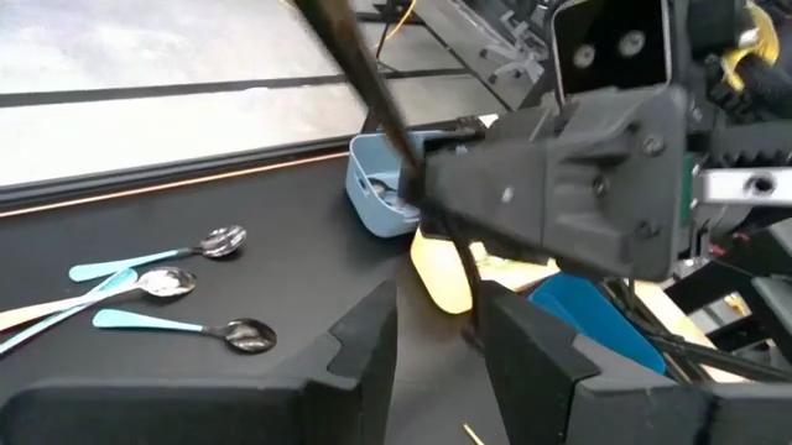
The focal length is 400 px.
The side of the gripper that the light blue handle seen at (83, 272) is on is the left.
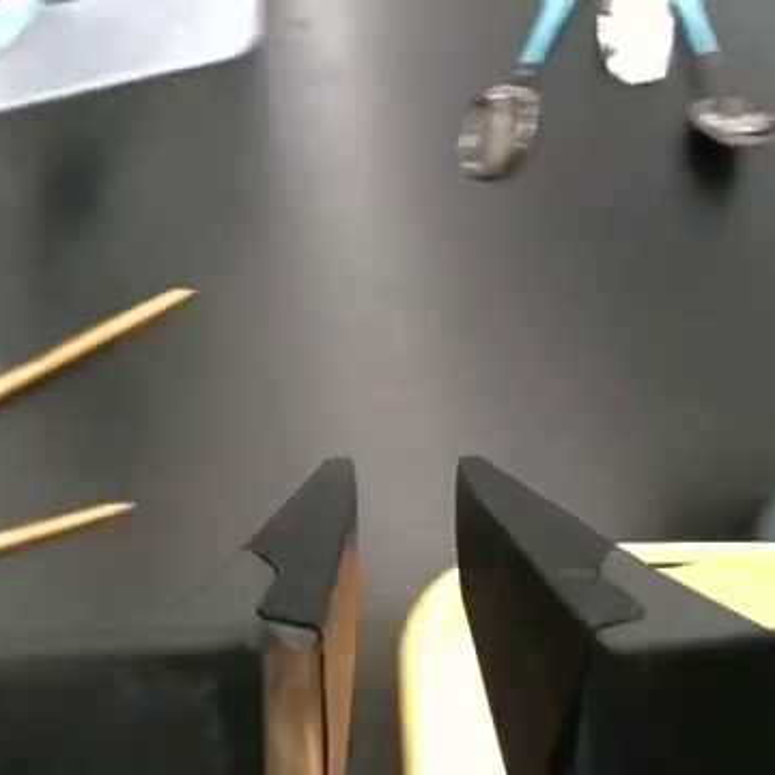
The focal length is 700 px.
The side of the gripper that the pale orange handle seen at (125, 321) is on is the left.
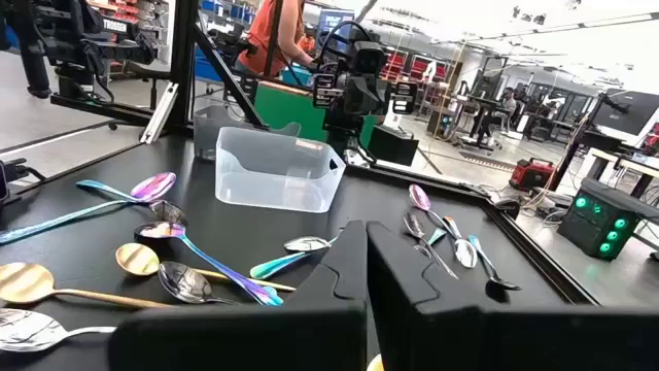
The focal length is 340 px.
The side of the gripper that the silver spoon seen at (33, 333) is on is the left.
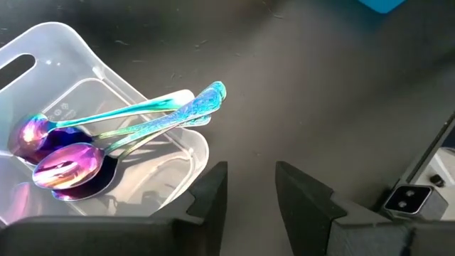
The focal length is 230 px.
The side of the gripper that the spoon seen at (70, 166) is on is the left.
